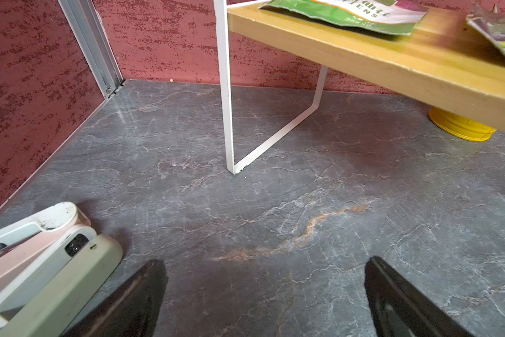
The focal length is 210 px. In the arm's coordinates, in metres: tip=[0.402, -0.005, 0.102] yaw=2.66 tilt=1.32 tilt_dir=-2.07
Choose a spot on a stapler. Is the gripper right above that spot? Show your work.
Stapler: pixel (24, 238)
Where the gripper would land: (256, 320)
Gap right in the picture ≈ -0.190 m
Gap up in the picture ≈ 0.044 m
Picture right, in the arm's axes = (cos(yaw), sin(yaw)) = (cos(2.66), sin(2.66)) = (-0.886, 0.463)
Picture up, in the arm's axes = (-sin(yaw), cos(yaw)) = (-0.463, -0.886)
Move = gap right · picture right + gap up · picture up = -0.190 · (-0.886, 0.463) + 0.044 · (-0.463, -0.886) = (0.148, -0.127) m
Target = tip + move = (0.402, -0.005) + (0.148, -0.127) = (0.550, -0.132) m
Distance to move = √(0.148² + (-0.127)²) = 0.195 m
Lined up (within 0.02 m)? 0.195 ≥ 0.02, so no
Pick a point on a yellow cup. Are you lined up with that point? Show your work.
Yellow cup: pixel (456, 125)
Where the gripper would land: (256, 320)
Gap right in the picture ≈ 0.314 m
Gap up in the picture ≈ 0.235 m
Picture right, in the arm's axes = (cos(yaw), sin(yaw)) = (cos(2.66), sin(2.66)) = (-0.886, 0.463)
Picture up, in the arm's axes = (-sin(yaw), cos(yaw)) = (-0.463, -0.886)
Move = gap right · picture right + gap up · picture up = 0.314 · (-0.886, 0.463) + 0.235 · (-0.463, -0.886) = (-0.387, -0.063) m
Target = tip + move = (0.402, -0.005) + (-0.387, -0.063) = (0.015, -0.068) m
Distance to move = √((-0.387)² + (-0.063)²) = 0.392 m
Lined up (within 0.02 m)? 0.392 ≥ 0.02, so no
